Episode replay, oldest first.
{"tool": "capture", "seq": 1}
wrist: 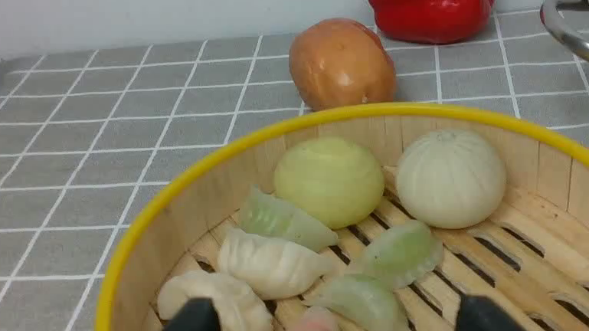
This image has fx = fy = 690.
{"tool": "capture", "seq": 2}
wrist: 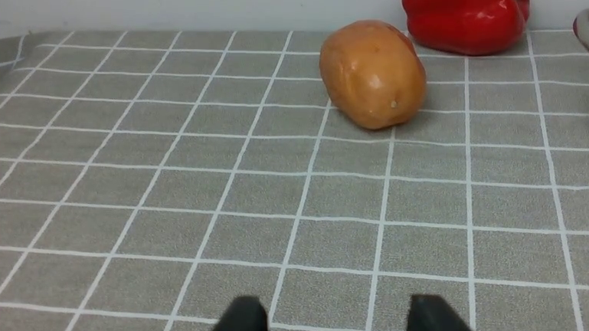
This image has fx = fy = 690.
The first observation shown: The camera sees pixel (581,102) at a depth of 16.4 in.
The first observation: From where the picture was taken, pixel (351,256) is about 12.7 in away.
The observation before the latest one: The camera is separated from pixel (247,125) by 17.7 in.
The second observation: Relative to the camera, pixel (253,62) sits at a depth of 20.3 in.
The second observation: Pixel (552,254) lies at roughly 13.0 in from the camera.
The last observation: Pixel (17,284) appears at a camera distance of 13.4 in.
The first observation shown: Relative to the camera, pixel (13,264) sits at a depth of 14.5 in.
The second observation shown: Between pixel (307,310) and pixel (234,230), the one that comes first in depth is pixel (307,310).
